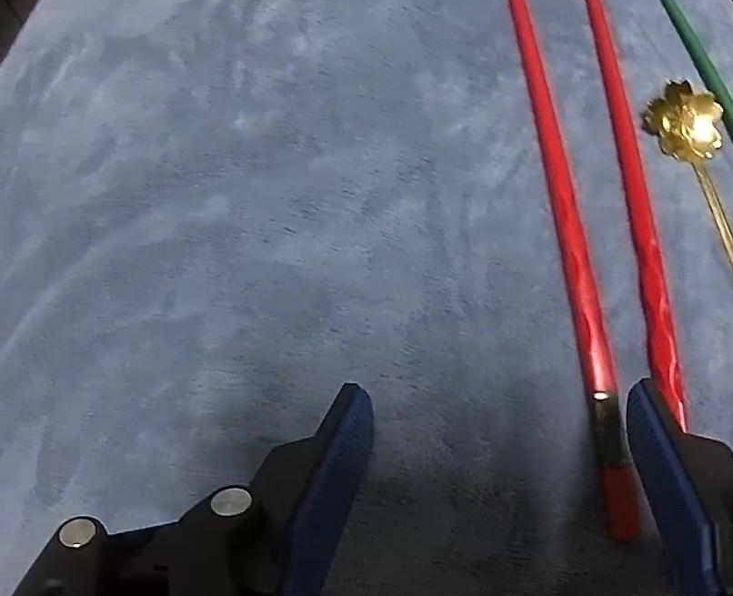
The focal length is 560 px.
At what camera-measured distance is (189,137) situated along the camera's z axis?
18.6 cm

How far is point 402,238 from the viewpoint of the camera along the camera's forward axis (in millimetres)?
161

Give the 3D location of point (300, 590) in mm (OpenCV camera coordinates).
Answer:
(-12, 43, 75)

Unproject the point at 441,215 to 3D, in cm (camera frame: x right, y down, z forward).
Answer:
(2.2, -2.4, 16.2)

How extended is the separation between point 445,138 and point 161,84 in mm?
115

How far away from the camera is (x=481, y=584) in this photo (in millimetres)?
127

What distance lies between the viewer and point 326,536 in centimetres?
9.1

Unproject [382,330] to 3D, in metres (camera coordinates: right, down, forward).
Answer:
(0.004, 0.009, 0.153)

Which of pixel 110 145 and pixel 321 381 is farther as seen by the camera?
pixel 110 145

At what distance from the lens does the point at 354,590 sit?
13.2 cm

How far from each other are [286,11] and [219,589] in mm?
202

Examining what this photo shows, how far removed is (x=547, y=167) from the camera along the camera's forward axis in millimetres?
160

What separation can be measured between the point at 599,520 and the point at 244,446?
96 millimetres

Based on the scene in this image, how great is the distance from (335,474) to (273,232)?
3.53 inches

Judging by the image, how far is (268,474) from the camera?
3.65 inches

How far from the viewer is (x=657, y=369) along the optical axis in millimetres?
135

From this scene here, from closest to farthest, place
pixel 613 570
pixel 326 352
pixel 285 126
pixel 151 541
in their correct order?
pixel 151 541 → pixel 613 570 → pixel 326 352 → pixel 285 126

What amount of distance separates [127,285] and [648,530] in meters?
0.168

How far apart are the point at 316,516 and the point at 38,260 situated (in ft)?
0.502

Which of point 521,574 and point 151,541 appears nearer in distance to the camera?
point 151,541

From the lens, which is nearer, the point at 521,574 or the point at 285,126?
the point at 521,574

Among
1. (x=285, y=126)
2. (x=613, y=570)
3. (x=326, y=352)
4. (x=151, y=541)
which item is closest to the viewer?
(x=151, y=541)

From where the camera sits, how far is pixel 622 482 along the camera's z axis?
0.128m
